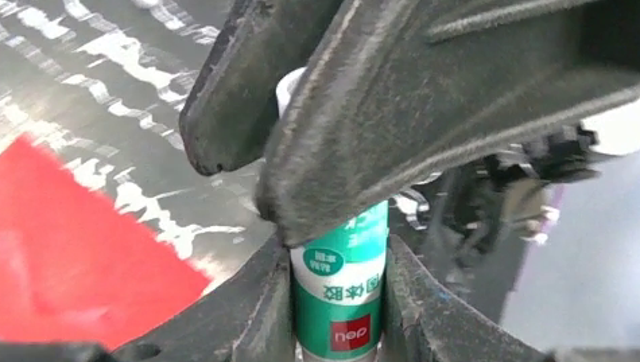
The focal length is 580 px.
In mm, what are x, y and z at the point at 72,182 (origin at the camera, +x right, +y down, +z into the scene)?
(-168, 1, 404)

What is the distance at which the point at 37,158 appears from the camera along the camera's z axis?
39.6 centimetres

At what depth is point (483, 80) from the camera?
0.097 m

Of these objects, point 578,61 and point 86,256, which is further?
point 86,256

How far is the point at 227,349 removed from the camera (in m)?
0.075

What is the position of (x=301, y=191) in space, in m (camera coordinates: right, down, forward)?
(-0.002, 0.001, 0.082)

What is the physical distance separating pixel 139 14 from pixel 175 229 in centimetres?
17.4

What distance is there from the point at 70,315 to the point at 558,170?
1.400ft

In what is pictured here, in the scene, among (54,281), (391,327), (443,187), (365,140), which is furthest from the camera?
(443,187)

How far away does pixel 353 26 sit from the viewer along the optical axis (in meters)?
0.080

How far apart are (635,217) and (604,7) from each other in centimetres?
76.4

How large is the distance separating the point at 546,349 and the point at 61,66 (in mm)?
534

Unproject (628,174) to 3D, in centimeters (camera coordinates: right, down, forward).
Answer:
(42.6, -0.9, 78.1)

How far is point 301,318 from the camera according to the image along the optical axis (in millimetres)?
124

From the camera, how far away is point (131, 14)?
0.460 metres

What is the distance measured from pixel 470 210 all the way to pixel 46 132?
397mm

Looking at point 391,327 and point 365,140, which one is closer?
point 365,140

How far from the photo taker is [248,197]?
473 millimetres

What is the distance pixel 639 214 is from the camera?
773 millimetres

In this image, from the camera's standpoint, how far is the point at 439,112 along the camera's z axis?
93 millimetres

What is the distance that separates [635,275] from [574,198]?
0.141 meters

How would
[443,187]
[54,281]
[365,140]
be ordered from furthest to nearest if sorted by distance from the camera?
[443,187]
[54,281]
[365,140]
